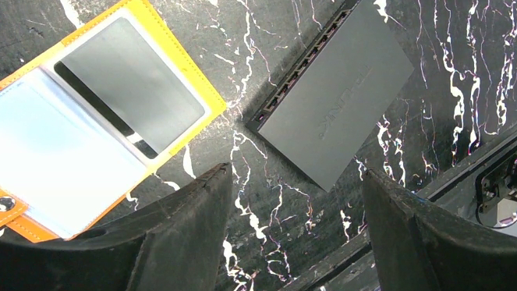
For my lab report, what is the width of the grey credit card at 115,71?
I'd put it at 54 millimetres.
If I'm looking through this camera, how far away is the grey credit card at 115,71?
Its depth is about 221 millimetres.
